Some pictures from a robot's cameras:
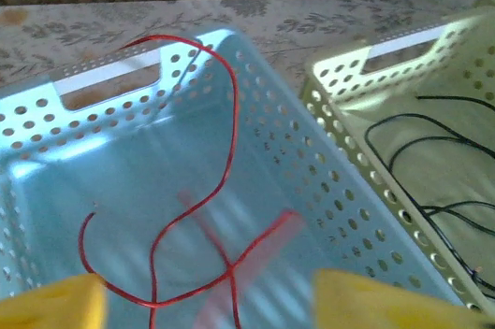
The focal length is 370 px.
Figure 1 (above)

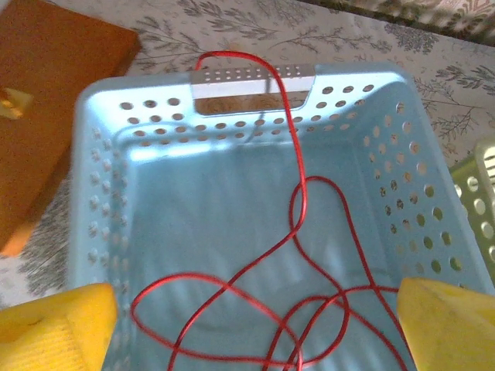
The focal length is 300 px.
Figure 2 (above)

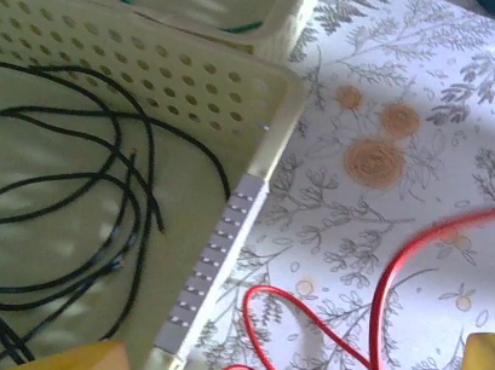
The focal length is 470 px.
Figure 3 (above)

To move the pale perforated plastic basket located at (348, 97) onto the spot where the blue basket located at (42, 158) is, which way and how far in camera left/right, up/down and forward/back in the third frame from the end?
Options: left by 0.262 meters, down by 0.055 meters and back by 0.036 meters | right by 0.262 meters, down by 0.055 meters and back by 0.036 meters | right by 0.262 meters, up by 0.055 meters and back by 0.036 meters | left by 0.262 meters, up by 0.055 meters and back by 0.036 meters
left by 0.262 meters, down by 0.055 meters and back by 0.036 meters
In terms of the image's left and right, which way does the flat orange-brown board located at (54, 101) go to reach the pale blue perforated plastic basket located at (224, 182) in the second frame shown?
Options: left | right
right
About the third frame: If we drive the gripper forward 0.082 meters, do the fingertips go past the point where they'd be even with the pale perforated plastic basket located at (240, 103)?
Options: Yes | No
No
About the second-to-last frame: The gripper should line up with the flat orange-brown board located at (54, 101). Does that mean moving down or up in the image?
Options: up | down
up
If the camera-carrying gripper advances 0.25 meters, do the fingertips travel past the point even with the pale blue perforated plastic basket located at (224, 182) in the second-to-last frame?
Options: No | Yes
Yes
